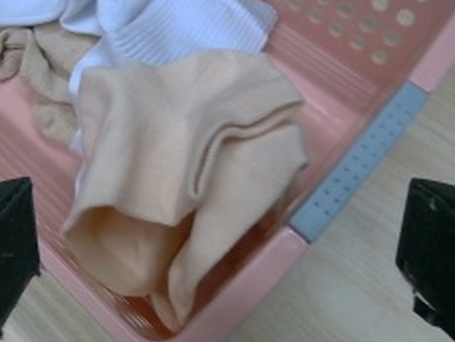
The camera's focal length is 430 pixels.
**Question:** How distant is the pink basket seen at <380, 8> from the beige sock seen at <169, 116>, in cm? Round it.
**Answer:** 13 centimeters.

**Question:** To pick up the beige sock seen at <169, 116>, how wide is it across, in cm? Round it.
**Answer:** 7 centimeters.

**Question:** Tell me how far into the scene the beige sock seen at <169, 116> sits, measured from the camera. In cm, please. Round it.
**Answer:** 18 centimeters.

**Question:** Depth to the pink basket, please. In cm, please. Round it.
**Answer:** 22 centimeters.

